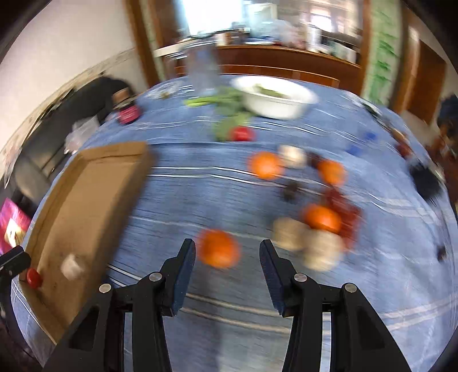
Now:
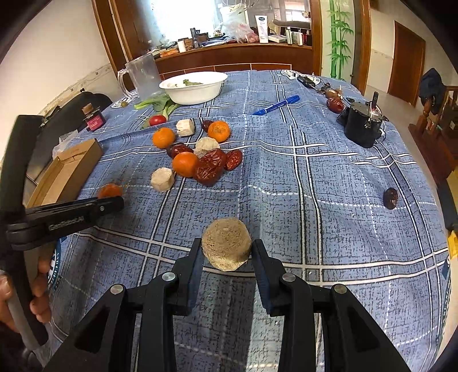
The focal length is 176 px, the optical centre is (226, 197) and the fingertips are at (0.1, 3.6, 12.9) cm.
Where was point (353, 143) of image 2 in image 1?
[422, 199]
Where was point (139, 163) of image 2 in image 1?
[234, 197]
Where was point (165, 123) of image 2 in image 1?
[258, 142]
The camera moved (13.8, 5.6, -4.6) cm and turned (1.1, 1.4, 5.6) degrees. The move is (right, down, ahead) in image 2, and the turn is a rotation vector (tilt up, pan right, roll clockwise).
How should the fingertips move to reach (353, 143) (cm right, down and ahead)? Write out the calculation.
Match in image 1: (422, 199)
Lens distortion: too large to triangulate
Depth by eye ≈ 20.5 cm
Right of the camera ≈ 19.1 cm
Down from the camera ≈ -8.1 cm
From the fingertips = (right, down, depth) - fingertips = (19.1, -8.1, 20.5) - (0.1, 3.6, 12.9) = (19.0, -11.7, 7.6) cm
Is that point where the fingertips would close? no
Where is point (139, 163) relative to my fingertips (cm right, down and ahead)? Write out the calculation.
Match in image 1: (234, 197)
Lens distortion: too large to triangulate
Depth by eye ≈ 24.3 cm
Right of the camera ≈ -13.3 cm
Down from the camera ≈ -5.2 cm
From the fingertips = (right, down, depth) - fingertips = (-13.3, -5.2, 24.3) - (0.1, 3.6, 12.9) = (-13.4, -8.8, 11.4) cm
Is that point where the fingertips would close? no
